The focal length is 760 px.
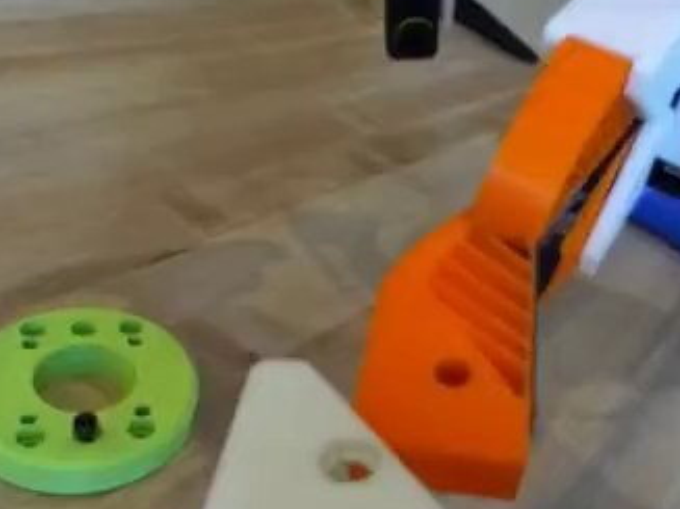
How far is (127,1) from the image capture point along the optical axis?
698 millimetres

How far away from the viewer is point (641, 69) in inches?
7.65

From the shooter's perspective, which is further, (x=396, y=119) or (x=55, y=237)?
(x=396, y=119)

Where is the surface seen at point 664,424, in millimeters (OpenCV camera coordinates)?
(188, 99, 417)

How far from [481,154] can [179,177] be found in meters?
0.26

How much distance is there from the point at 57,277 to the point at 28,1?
0.34 meters

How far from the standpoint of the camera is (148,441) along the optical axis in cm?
31.5

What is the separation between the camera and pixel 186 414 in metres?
0.33

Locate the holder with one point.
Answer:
(304, 493)

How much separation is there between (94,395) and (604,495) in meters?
0.25

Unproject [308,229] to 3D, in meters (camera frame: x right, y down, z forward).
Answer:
(-0.019, -0.016, 0.487)

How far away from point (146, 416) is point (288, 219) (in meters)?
0.20

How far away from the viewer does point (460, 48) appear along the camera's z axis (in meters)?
0.83

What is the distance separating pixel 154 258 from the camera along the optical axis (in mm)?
432

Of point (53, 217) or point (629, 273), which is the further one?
point (629, 273)

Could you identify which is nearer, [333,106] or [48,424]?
[48,424]

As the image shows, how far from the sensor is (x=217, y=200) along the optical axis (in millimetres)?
491

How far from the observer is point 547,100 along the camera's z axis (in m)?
0.18
